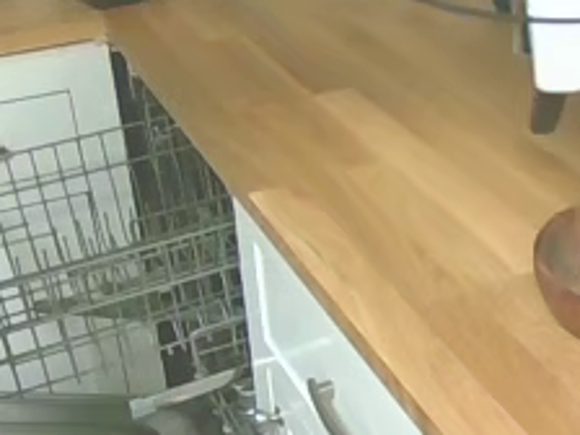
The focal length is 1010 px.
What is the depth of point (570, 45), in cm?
63.2
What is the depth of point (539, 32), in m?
0.63
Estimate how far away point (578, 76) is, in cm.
65.0
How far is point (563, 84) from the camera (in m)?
0.66
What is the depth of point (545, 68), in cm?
64.6
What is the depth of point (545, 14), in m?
0.62
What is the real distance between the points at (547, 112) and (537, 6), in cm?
13.8
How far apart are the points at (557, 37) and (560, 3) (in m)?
0.02
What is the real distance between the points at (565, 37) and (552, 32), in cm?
0.9
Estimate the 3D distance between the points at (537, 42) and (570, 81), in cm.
3.9
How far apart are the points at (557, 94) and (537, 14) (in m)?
0.11
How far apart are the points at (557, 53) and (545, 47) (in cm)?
0.9
